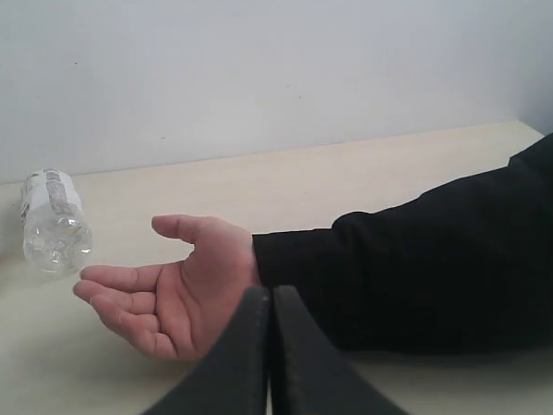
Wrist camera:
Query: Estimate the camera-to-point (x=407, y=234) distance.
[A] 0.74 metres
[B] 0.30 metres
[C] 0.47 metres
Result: [B]
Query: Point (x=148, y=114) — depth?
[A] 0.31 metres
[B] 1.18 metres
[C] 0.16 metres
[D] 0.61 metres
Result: [D]
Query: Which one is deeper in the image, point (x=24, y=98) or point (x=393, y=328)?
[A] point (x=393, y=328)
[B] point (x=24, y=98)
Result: [B]
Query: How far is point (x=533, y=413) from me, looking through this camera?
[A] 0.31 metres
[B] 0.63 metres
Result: [A]
